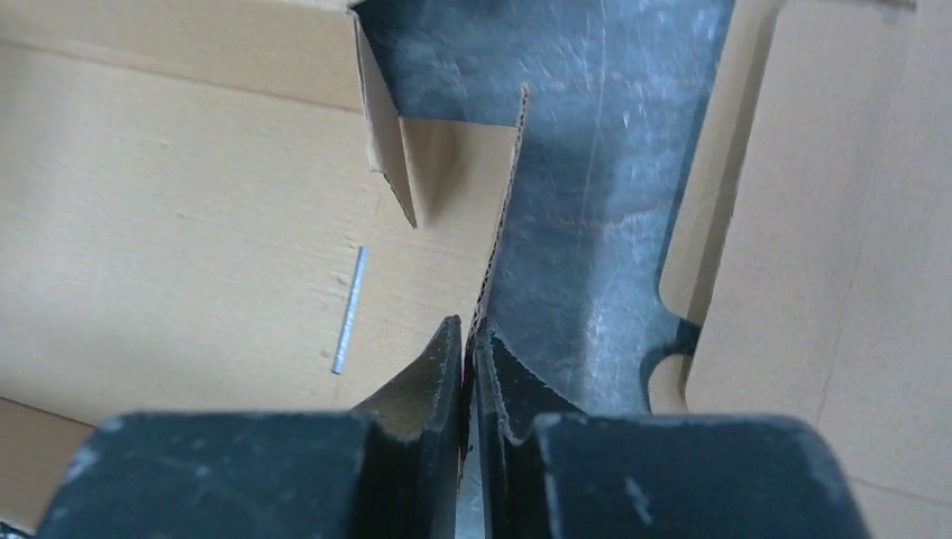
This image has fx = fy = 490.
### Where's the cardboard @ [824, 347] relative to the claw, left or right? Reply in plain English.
To grasp the cardboard @ [824, 347], the jaws have to slide right.

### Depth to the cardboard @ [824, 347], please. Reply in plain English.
The cardboard @ [824, 347] sits 187 mm from the camera.

